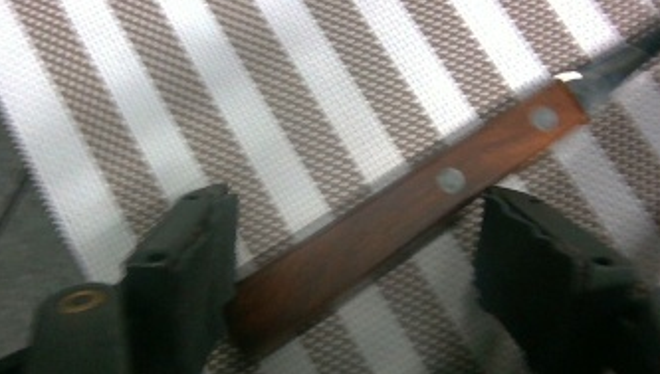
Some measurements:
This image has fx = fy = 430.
What's the distance to the spot at pixel (143, 92) from the camera position, in cm? Round it.
Roughly 11cm

What is the true 3D distance from the spot at pixel (238, 188) to the spot at pixel (68, 216), in cm? Round it.
Roughly 4cm

which is nearer, the spot at pixel (238, 188) or the spot at pixel (569, 331)
The spot at pixel (569, 331)

